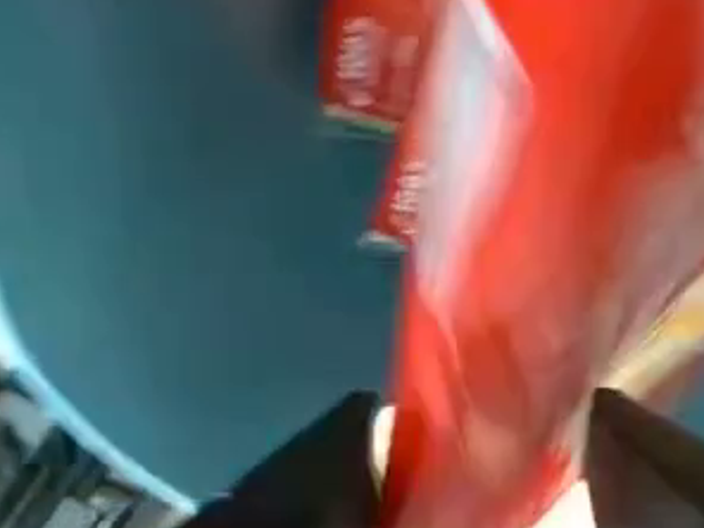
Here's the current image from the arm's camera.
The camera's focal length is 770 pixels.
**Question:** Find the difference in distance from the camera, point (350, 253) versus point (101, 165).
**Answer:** Around 4.6cm

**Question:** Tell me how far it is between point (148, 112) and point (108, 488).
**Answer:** Around 234.4cm

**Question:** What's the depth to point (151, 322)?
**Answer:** Around 14.1cm

